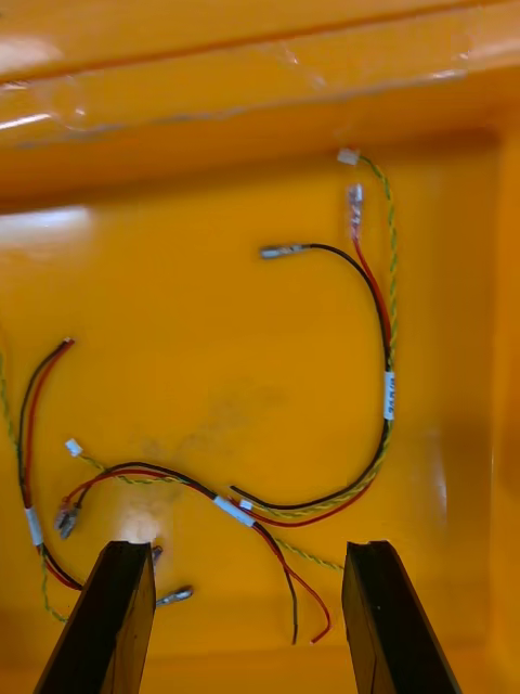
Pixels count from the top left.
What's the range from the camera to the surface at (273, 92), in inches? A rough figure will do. 5 inches
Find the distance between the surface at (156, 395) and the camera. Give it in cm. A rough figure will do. 21 centimeters
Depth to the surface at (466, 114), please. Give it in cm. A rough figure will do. 16 centimeters
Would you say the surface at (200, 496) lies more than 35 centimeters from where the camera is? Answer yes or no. no
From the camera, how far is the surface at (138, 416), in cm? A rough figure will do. 21 centimeters
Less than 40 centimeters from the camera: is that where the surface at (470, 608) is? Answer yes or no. yes
